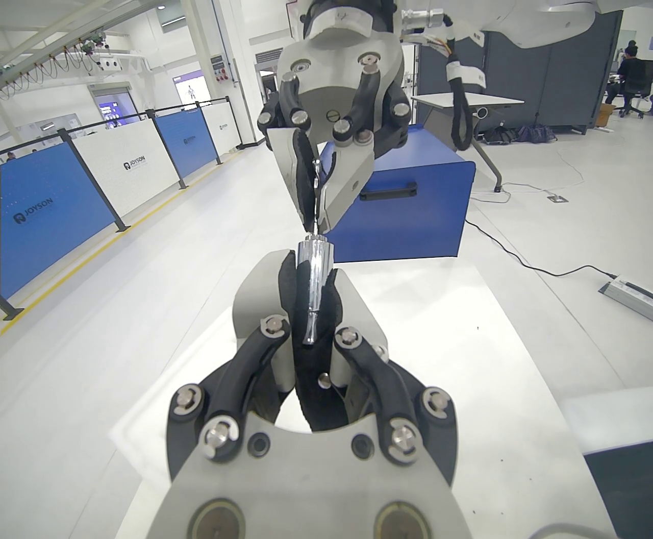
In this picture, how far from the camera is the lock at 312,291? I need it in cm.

11.3 centimetres

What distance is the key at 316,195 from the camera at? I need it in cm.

12.4 centimetres

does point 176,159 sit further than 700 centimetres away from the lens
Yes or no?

no

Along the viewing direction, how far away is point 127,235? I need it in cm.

280.8 centimetres

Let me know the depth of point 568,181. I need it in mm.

2113 millimetres

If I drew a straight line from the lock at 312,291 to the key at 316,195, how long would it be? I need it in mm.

49 millimetres

